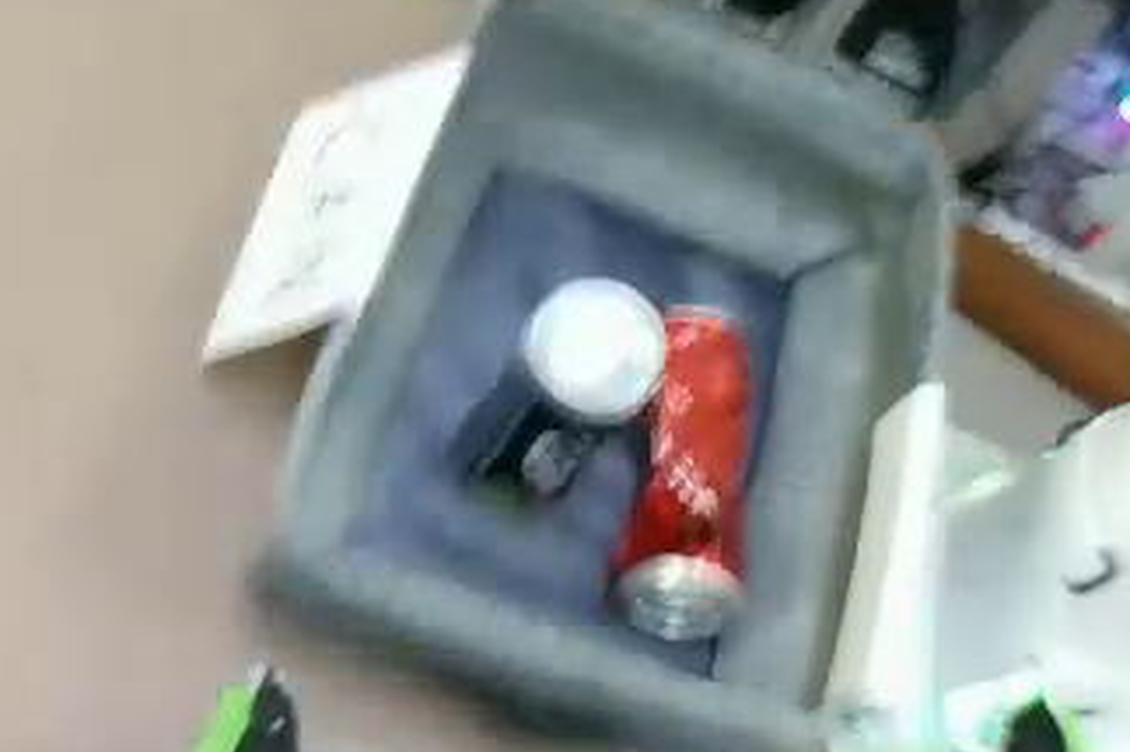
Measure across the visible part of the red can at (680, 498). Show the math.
Real size ~ 14.0 cm
Edge pixels: (674, 639), (690, 310)
Size in the image = sqrt((690 - 674)**2 + (639 - 310)**2) = 329 px
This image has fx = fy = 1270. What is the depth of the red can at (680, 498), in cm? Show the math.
Distance = focal length * real size / size in the image = 1270 * 14.0 / 329 = 54.0 cm
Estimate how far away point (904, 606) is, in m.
0.457
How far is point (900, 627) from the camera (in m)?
0.452
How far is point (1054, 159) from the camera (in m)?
1.854
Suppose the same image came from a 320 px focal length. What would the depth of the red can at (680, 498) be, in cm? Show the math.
Distance = focal length * real size / size in the image = 320 * 14.0 / 329 = 13.6 cm
